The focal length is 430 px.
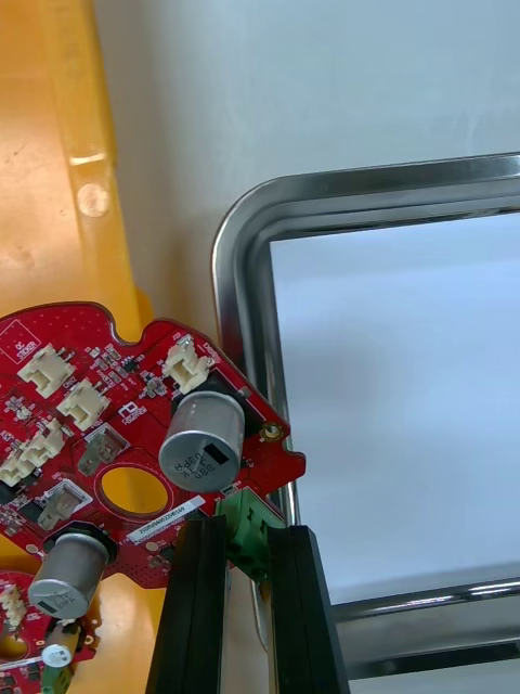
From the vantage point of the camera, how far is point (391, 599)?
24.8 centimetres

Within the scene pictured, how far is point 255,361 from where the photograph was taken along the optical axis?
20.8 cm

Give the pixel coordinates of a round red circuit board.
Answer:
(108,434)

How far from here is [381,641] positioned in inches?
9.13

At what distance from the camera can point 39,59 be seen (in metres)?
0.201

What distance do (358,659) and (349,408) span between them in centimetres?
13.6

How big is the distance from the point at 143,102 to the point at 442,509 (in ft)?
0.889

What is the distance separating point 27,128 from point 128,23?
0.070m

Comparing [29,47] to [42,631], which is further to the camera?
[42,631]

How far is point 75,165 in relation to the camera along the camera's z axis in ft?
0.482

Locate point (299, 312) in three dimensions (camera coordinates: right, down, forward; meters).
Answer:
(0.026, -0.012, 0.223)

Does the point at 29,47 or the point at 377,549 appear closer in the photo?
the point at 29,47

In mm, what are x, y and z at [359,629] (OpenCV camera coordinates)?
(62, 166, 238)

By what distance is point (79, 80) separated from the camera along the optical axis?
144 mm

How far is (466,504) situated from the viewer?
242 mm

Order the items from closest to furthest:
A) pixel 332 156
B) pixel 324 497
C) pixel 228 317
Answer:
pixel 228 317 → pixel 332 156 → pixel 324 497

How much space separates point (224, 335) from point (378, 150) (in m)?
0.124

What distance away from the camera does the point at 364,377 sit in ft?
0.752

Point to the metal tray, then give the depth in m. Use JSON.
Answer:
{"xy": [233, 282], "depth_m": 0.194}
